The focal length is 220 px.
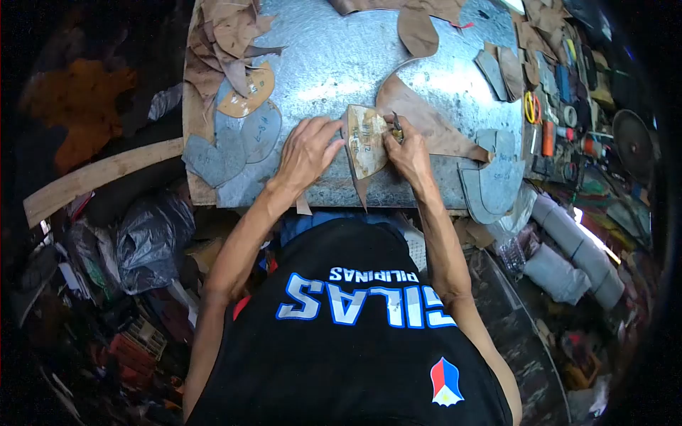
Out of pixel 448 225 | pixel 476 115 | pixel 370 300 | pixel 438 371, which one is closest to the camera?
pixel 438 371

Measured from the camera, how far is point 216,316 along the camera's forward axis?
25.3cm

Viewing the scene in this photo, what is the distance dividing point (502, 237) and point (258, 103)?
4.206ft

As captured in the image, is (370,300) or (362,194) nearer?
(370,300)

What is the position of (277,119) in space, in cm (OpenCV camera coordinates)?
(-11.1, -18.0, 38.2)

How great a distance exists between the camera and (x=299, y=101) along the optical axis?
1.226 feet

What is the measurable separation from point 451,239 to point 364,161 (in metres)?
0.220

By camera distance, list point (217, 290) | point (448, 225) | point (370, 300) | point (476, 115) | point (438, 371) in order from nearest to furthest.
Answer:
point (438, 371) → point (370, 300) → point (217, 290) → point (448, 225) → point (476, 115)

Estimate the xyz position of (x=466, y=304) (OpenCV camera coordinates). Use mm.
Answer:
(220, 152, 293)

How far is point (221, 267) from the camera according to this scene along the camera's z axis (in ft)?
0.990

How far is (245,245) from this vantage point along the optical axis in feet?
1.043

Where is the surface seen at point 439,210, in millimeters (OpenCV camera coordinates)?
(175, -5, 334)

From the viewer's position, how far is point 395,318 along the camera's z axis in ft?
0.754

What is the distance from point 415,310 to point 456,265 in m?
0.148

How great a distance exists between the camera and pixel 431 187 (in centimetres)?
33.2

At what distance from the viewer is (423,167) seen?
0.330 meters

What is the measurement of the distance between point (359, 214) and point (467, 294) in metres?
0.326

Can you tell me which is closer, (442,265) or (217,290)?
(217,290)

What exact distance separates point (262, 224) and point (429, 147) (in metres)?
0.360

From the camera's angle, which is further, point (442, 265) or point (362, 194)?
point (362, 194)

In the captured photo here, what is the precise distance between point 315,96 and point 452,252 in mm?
379

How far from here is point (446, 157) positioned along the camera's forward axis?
429 millimetres

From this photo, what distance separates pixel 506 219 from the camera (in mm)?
841
